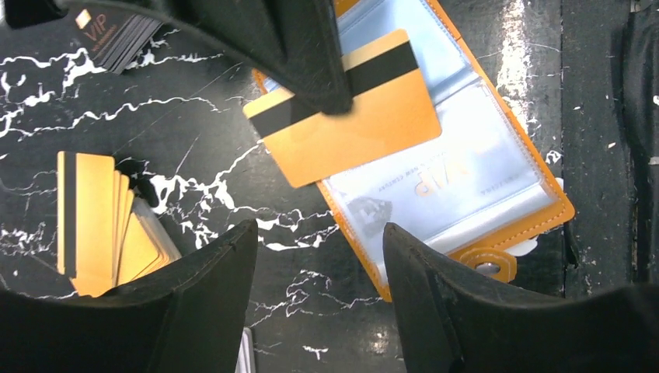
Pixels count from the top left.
The distance from the camera to the point at <161, 168> is 23.4cm.
The camera sees the point at <600, 260> at a depth of 16.2cm.
The estimated depth of the point at <50, 253> from the camera is 27.9cm.
The camera sees the point at <455, 288> at a depth of 7.5cm.
Taking depth into account, the point at <600, 260> and the point at <455, 288> are 13.7cm apart.
